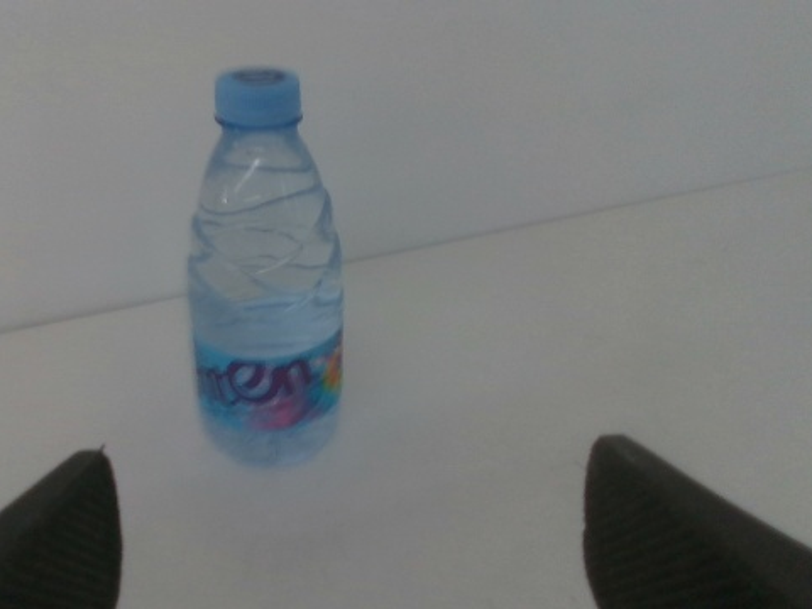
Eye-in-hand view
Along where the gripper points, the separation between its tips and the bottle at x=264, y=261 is 176 mm.
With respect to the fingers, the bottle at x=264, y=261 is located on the left.
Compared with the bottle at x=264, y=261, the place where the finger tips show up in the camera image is lower.
